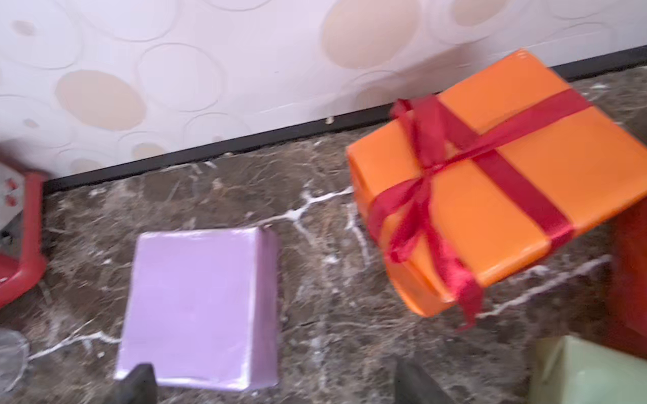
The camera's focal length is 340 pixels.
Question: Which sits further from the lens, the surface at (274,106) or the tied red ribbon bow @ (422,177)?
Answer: surface at (274,106)

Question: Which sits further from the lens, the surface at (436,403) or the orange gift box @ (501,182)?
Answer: orange gift box @ (501,182)

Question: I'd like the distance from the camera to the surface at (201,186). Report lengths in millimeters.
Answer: 439

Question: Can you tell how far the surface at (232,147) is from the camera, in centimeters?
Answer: 47.6

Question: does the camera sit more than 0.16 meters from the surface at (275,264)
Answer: yes

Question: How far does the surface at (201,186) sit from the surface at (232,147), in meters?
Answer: 0.073

